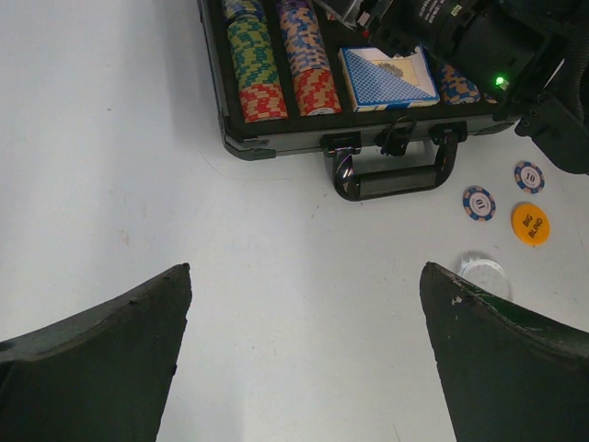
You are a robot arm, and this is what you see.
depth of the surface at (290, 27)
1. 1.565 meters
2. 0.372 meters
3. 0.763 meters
2
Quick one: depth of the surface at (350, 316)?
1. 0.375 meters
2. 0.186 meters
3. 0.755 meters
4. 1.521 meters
1
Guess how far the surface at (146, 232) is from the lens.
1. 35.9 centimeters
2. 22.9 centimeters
1
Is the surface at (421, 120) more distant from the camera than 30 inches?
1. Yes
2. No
2
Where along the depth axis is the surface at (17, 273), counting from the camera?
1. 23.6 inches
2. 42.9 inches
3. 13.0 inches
3
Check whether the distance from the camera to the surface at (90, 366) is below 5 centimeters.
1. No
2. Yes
1
